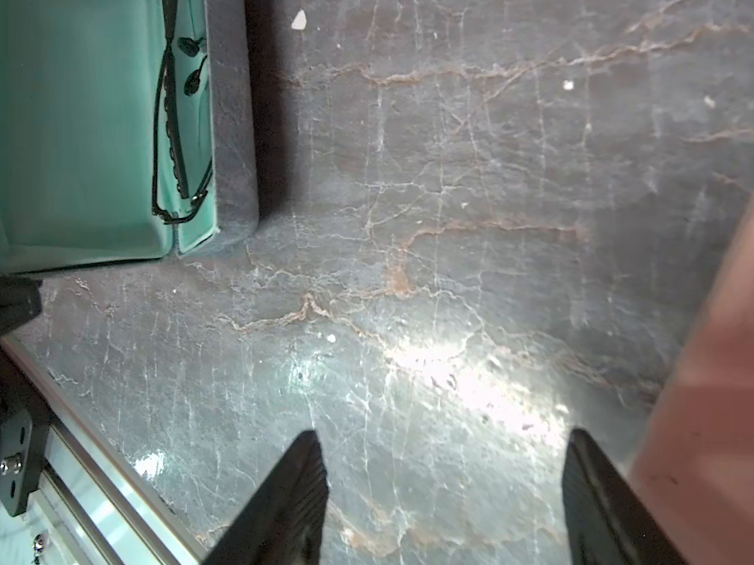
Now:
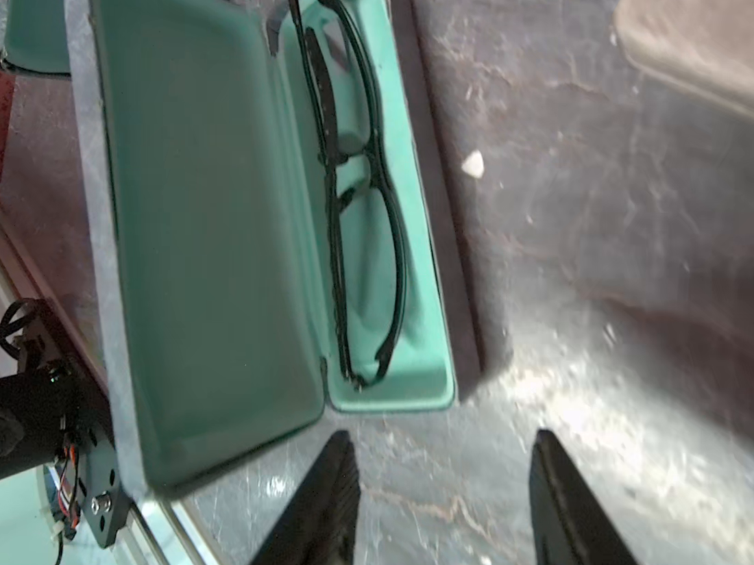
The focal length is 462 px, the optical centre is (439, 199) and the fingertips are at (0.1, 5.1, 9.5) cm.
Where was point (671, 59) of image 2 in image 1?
out of view
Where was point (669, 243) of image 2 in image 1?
[424, 22]
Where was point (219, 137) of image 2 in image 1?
[90, 30]
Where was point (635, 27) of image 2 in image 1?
out of view
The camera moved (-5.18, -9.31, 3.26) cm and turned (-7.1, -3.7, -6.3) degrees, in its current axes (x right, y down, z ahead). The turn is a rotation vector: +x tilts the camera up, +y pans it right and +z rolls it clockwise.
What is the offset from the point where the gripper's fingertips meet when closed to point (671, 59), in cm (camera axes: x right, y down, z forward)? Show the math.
Same point in image 1: out of view, so can't triangulate
Depth ~ 10.0 cm
Right of the camera ~ 5.0 cm
Down from the camera ~ -2.8 cm
Offset = (right, down, depth) - fingertips = (5.0, -2.8, 10.0) - (0.1, 5.1, 9.5) = (4.9, -7.9, 0.5) cm
Is that point where the fingertips would close? no
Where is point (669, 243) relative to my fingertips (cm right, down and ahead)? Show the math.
Same point in image 1: (424, 22)
Lens distortion: small
Corrected for the turn = (424, 22) rotated by (7.1, 3.7, 6.3) degrees = (478, -46)
Parallax in y = -46 - 243 = -289 px
Pixels from centre = -46 - 199 = -245 px
Depth = (focal length * move down - pixels from centre * move ahead) / parallax = (462 * (-9.31) - (-245) * 3.26) / (-289) = (-4301.22 - (-798.7)) / (-289) = -3502.52 / (-289) = 12.1 cm
Right of the camera = (x - centre x) * depth / focal length = (669 - 439) * 12.1 / 462 = 6.0 cm
Down from the camera = (y - centre y) * depth / focal length = (243 - 199) * 12.1 / 462 = 1.2 cm
Offset = (right, down, depth) - fingertips = (6.0, 1.2, 12.1) - (0.1, 5.1, 9.5) = (5.9, -3.9, 2.6) cm
Is that point where the fingertips would close? no
